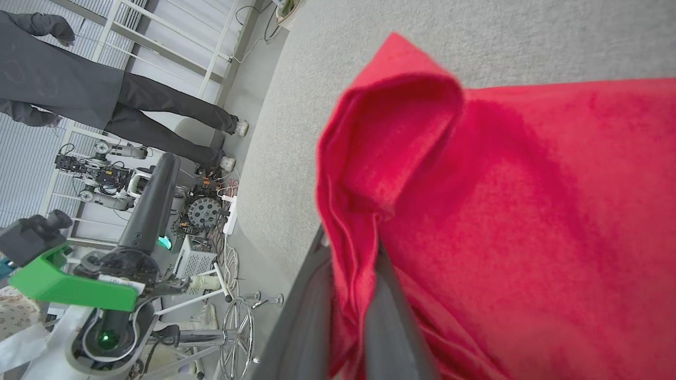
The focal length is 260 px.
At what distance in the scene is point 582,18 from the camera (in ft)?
0.38

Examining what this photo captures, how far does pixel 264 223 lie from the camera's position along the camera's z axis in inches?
13.72

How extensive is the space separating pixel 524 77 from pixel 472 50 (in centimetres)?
4.2

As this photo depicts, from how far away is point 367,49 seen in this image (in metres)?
0.25

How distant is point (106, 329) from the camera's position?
208 mm

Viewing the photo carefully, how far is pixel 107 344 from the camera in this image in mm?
209

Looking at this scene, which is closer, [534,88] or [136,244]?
[534,88]

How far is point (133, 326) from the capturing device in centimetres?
22.1

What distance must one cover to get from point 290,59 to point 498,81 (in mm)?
357

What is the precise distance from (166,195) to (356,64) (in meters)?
0.21

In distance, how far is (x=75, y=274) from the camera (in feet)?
0.61

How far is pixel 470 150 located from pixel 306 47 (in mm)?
336

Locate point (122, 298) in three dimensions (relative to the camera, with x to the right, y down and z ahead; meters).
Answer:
(-0.167, 0.085, 0.195)

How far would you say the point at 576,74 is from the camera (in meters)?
0.11

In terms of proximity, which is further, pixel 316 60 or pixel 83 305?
pixel 316 60

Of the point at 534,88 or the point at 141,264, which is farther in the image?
the point at 141,264

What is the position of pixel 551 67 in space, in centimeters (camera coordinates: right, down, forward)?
(10.5, -6.0, 12.3)
